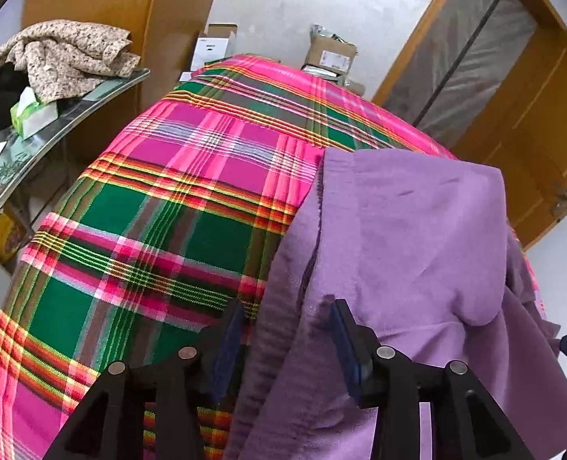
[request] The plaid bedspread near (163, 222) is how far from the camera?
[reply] Maybe 14.4 cm.
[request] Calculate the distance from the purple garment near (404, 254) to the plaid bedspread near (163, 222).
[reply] That's roughly 15.7 cm.
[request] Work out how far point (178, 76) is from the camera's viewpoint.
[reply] Approximately 92.9 cm.
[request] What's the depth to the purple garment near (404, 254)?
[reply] Estimated at 14.9 cm.
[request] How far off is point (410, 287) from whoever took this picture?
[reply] About 14.3 cm.
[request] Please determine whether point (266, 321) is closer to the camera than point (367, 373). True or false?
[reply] false
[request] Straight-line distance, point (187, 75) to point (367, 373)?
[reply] roughly 126.9 cm
